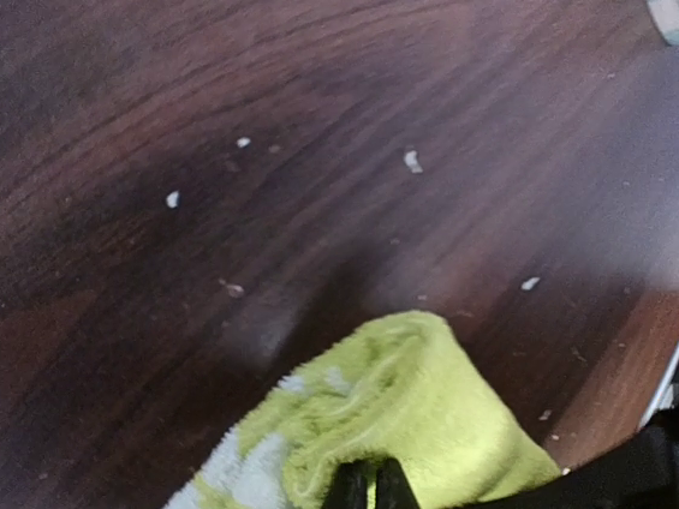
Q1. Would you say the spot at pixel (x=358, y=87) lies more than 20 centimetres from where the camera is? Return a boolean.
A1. False

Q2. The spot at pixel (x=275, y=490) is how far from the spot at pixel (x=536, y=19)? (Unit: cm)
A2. 19.6

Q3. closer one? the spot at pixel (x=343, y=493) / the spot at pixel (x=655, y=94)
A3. spot at pixel (x=343, y=493)

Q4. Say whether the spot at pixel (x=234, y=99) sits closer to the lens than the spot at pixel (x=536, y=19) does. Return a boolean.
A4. True

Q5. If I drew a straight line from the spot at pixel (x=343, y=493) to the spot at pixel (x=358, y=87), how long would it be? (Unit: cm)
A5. 10.1

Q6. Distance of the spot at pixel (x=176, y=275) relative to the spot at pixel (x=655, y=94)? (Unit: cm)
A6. 29.9

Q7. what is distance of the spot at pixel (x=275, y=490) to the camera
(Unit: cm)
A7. 8.6

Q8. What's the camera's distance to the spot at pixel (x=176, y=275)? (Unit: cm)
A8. 8.8

